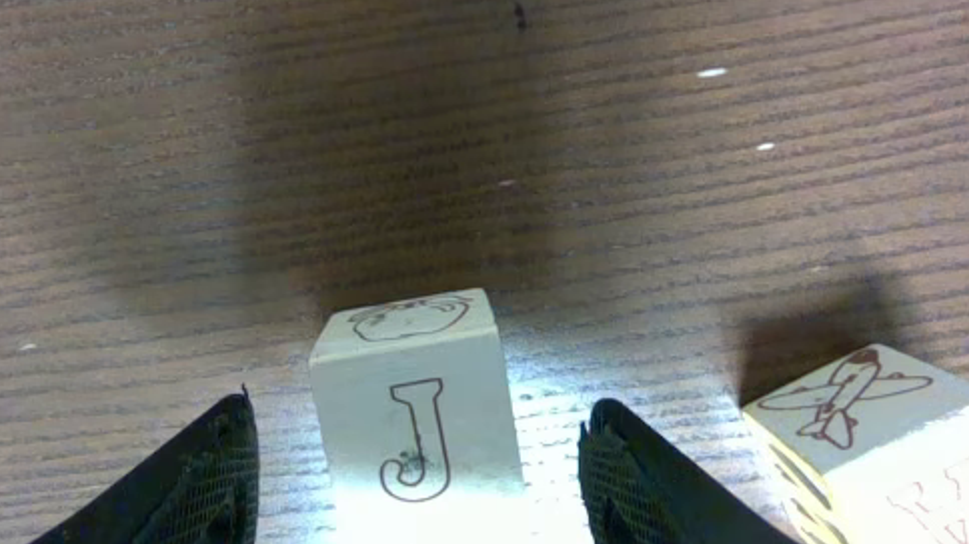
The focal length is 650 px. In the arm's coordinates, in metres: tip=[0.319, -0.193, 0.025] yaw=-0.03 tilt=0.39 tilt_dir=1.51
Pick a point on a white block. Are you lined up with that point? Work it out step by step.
White block: at (409, 385)
Going straight down, the gripper lands at: (415, 422)
Offset right in the image: about -0.001 m
Offset up in the image: about 0.006 m
Image right, in the arm's axes = (cos(yaw), sin(yaw)) = (cos(-0.03), sin(-0.03)) = (1.000, -0.030)
Image up, in the arm's axes = (-sin(yaw), cos(yaw)) = (0.030, 1.000)
Move = offset right * image right + offset up * image up = -0.001 * (1.000, -0.030) + 0.006 * (0.030, 1.000) = (-0.001, 0.006) m
Target = tip + move = (0.319, -0.193) + (-0.001, 0.006) = (0.318, -0.187) m
Distance to move = sqrt((-0.001)^2 + 0.006^2) = 0.006 m
Lined up (within 0.02 m)? 0.006 < 0.02, so yes
